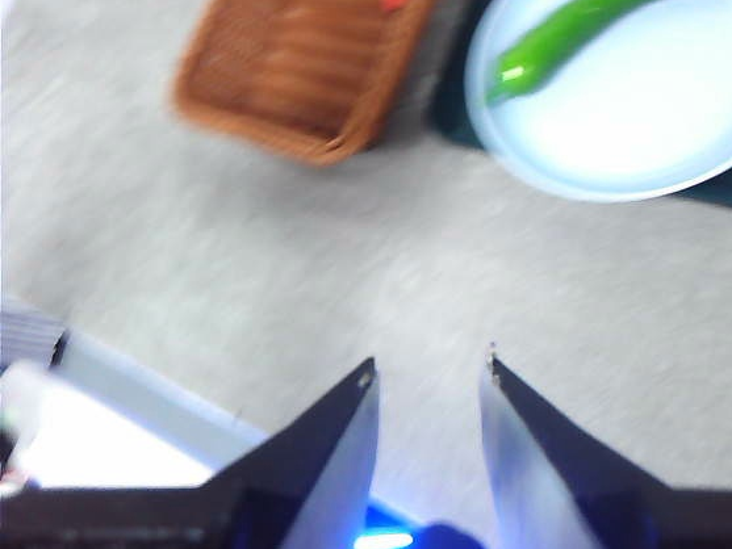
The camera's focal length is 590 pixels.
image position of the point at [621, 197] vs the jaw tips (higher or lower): higher
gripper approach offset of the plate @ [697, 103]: 258 mm
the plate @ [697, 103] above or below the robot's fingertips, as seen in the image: above
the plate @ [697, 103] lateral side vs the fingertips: right
